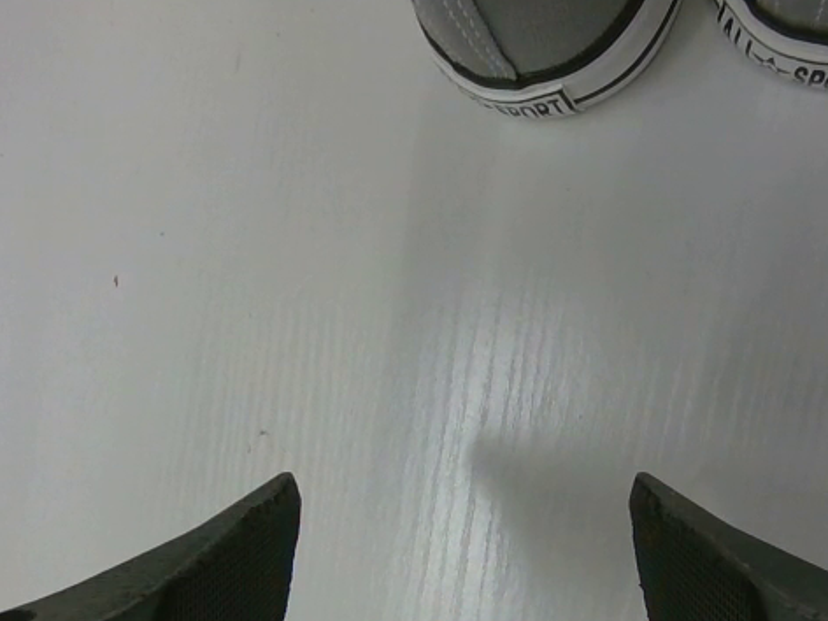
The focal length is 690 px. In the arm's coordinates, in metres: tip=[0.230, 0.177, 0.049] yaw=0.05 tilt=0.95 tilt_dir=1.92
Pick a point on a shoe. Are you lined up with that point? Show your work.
Shoe: at (537, 44)
Where the gripper would land if lowered straight down: (518, 476)
Error right in the image: about 0.019 m
Error up in the image: about 0.094 m
Image right, in the arm's axes = (cos(yaw), sin(yaw)) = (cos(0.05), sin(0.05)) = (0.999, 0.050)
Image up, in the arm's axes = (-sin(yaw), cos(yaw)) = (-0.050, 0.999)
Move = error right * image right + error up * image up = 0.019 * (0.999, 0.050) + 0.094 * (-0.050, 0.999) = (0.014, 0.095) m
New position = tip + move = (0.230, 0.177) + (0.014, 0.095) = (0.244, 0.272) m
Distance to move = sqrt(0.014^2 + 0.095^2) = 0.096 m
Lined up (within 0.02 m)? 0.096 >= 0.02, so no
